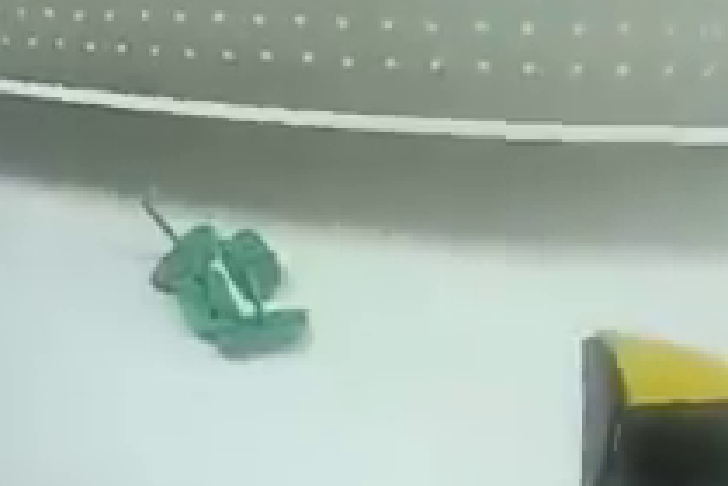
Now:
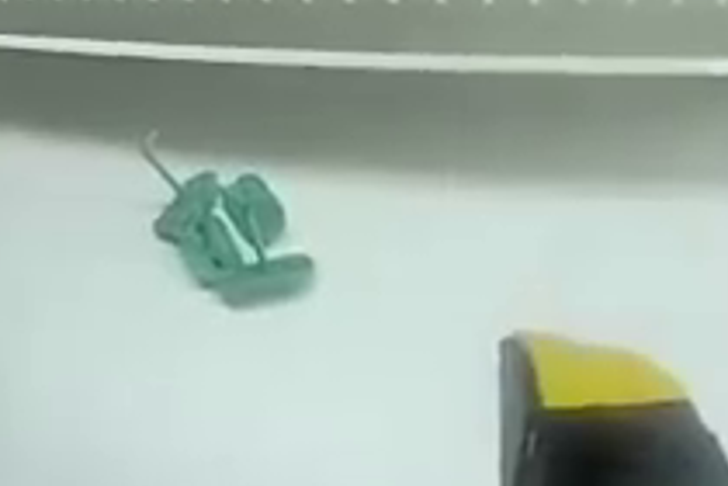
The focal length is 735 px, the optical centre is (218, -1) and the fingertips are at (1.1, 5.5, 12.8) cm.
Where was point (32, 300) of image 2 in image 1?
[26, 345]
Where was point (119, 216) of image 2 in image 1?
[116, 266]
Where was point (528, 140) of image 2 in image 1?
[518, 204]
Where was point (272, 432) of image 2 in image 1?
[265, 480]
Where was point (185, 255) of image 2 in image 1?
[183, 305]
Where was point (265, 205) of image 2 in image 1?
[263, 260]
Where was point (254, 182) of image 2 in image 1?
[252, 237]
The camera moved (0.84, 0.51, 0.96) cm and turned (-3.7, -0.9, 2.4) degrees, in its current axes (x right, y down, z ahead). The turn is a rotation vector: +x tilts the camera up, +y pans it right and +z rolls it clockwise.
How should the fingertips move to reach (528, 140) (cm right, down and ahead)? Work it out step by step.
In image 1: (518, 204)
Lens distortion: too large to triangulate
Estimated depth: about 34.8 cm
Right of the camera: about 15.9 cm
Down from the camera: about 7.2 cm
From the fingertips = (right, down, depth) - fingertips = (15.9, 7.2, 34.8) - (1.1, 5.5, 12.8) = (14.8, 1.7, 22.0) cm
Between the fingers? no
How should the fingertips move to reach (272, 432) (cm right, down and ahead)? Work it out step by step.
In image 1: (265, 480)
Lens distortion: too large to triangulate
Estimated depth: about 25.5 cm
Right of the camera: about 2.1 cm
Down from the camera: about 17.2 cm
From the fingertips = (right, down, depth) - fingertips = (2.1, 17.2, 25.5) - (1.1, 5.5, 12.8) = (1.0, 11.7, 12.7) cm
Between the fingers? no
